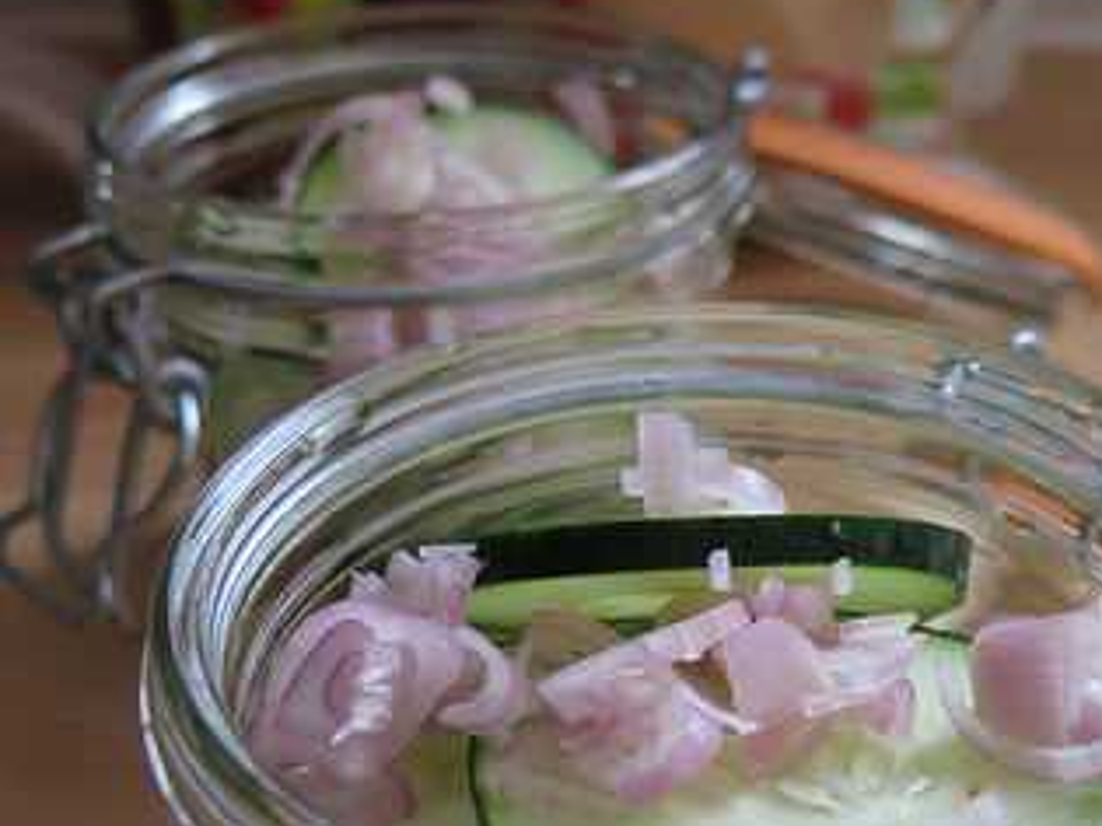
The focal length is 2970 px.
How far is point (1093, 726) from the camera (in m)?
0.27
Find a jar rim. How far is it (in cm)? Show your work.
Pixel: (432, 43)
Edges: (96, 169), (760, 92)
Size in the image = √((760 − 96)² + (169 − 92)²) = 668 px
Physical size ≈ 8.7 cm
Distance = focal length × physical size / size in the image = 2970 × 8.7 / 668 = 38.7 cm
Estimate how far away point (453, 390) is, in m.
0.30
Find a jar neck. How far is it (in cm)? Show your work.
Pixel: (404, 47)
Edges: (96, 166), (739, 152)
Size in the image = √((739 − 96)² + (166 − 152)²) = 643 px
Physical size ≈ 8.3 cm
Distance = focal length × physical size / size in the image = 2970 × 8.3 / 643 = 38.3 cm
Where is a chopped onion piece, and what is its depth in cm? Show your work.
Pixel: (694, 474)
Edges: (638, 453), (785, 509)
Size in the image = √((785 − 638)² + (509 − 453)²) = 157 px
Physical size ≈ 1.6 cm
Distance = focal length × physical size / size in the image = 2970 × 1.6 / 157 = 30.3 cm
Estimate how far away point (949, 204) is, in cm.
39.4
